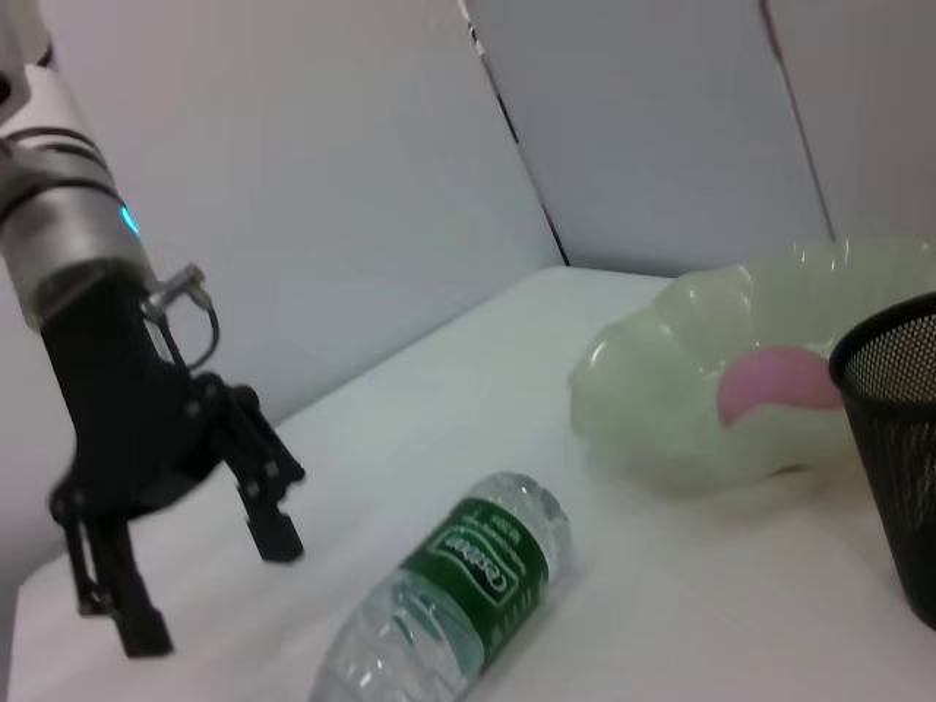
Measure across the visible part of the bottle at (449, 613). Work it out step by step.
Actual span ≈ 6.2 cm
Edges: (395, 567), (498, 654)
Span in the image = √((498 − 395)² + (654 − 567)²) = 135 px
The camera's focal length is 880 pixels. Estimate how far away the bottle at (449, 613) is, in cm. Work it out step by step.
Distance from the camera = focal length × actual span / span in the image = 880 × 6.2 / 135 = 40.4 cm
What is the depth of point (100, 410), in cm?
39.6
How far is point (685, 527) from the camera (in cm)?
45.5
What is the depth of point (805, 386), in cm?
43.0
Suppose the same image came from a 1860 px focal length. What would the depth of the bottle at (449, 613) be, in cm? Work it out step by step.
Distance from the camera = focal length × actual span / span in the image = 1860 × 6.2 / 135 = 85.4 cm
